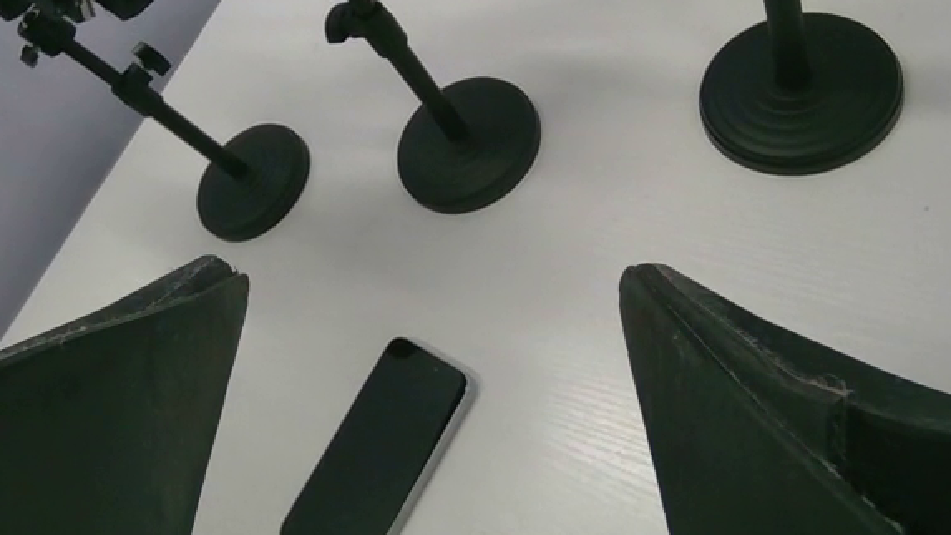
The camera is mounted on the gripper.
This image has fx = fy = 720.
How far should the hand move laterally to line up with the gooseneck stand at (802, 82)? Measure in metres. 0.214 metres to the right, more or less.
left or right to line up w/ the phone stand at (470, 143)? Right!
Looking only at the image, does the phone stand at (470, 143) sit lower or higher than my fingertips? The phone stand at (470, 143) is higher in the image.
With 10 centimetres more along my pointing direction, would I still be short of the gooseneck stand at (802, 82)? yes
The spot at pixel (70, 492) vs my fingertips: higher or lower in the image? In the image, the spot at pixel (70, 492) appears lower than the fingertips.
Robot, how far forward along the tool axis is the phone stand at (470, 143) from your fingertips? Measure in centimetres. I'd say 27.6 centimetres.
